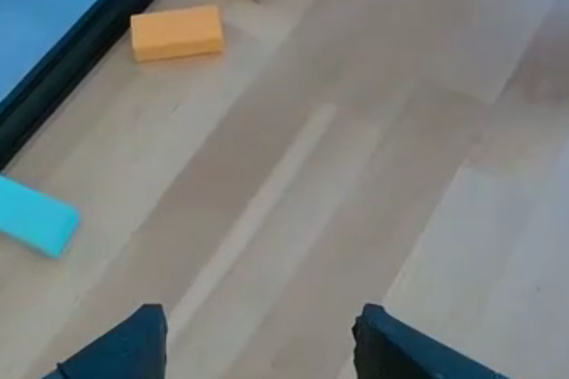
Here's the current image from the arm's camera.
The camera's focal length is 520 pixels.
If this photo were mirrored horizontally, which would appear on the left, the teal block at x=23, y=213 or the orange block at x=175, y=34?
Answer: the orange block
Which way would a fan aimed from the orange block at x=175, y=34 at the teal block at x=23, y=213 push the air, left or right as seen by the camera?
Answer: left
